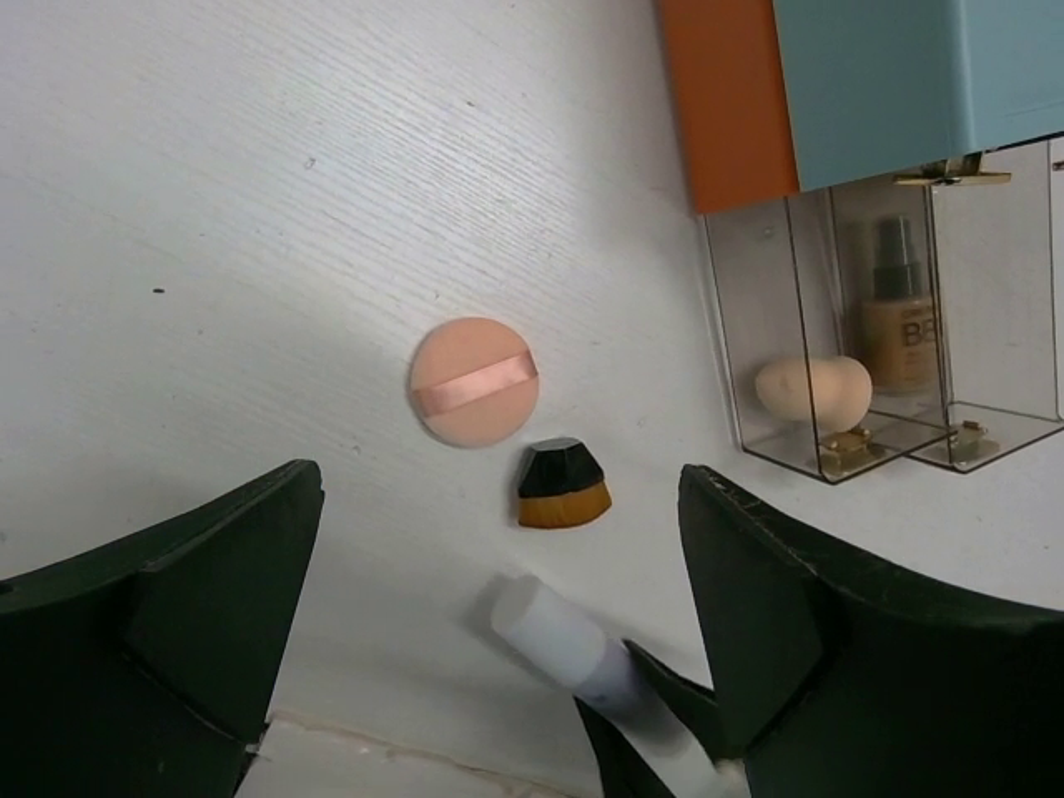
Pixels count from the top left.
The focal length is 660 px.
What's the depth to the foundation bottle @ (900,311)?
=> 13.3 in.
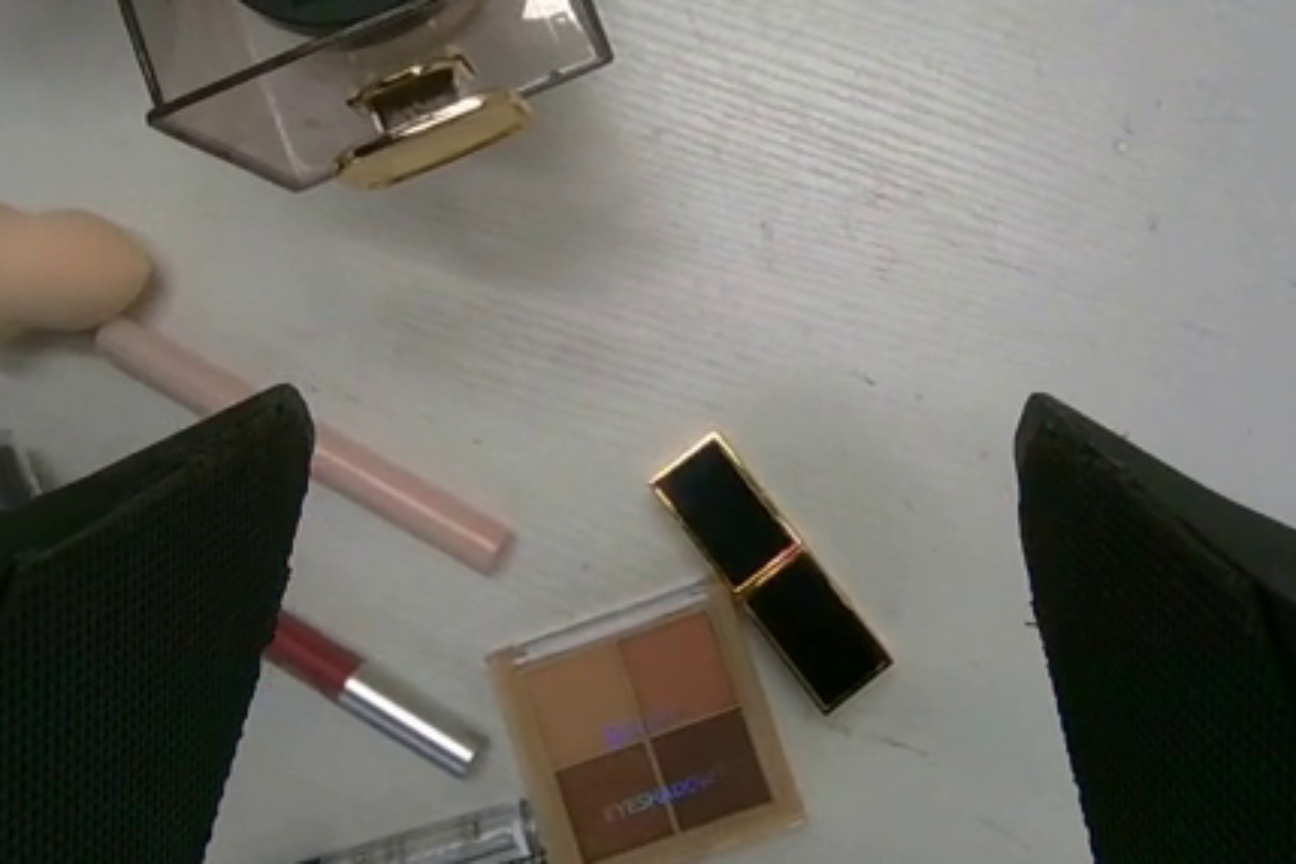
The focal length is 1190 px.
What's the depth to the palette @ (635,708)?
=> 12.4 in.
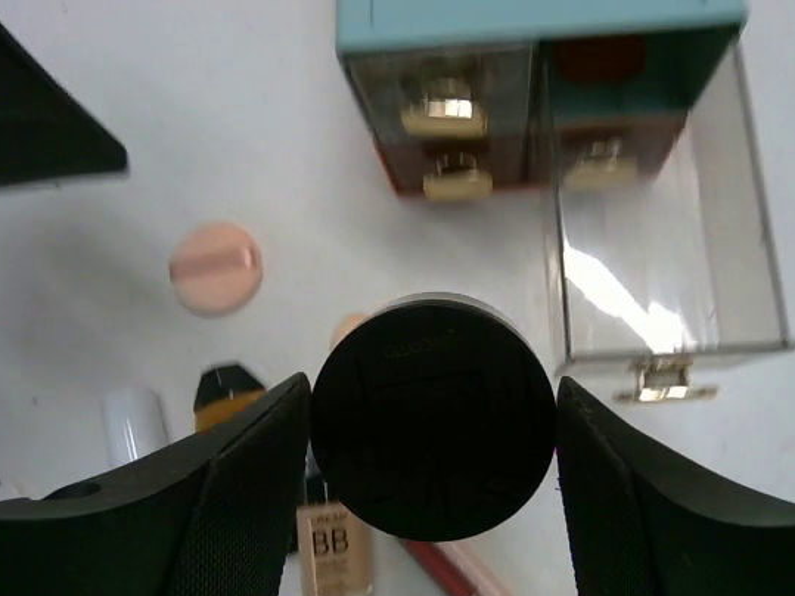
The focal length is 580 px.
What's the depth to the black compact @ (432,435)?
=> 5.6 in.
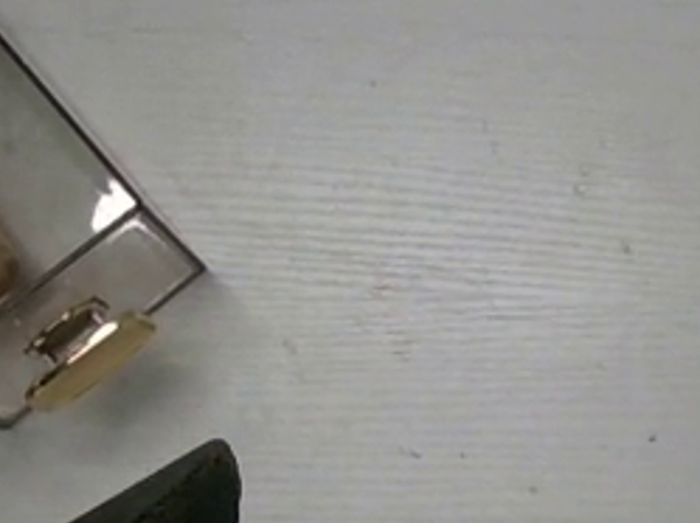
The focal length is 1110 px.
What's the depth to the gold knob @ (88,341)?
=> 11.5 in.
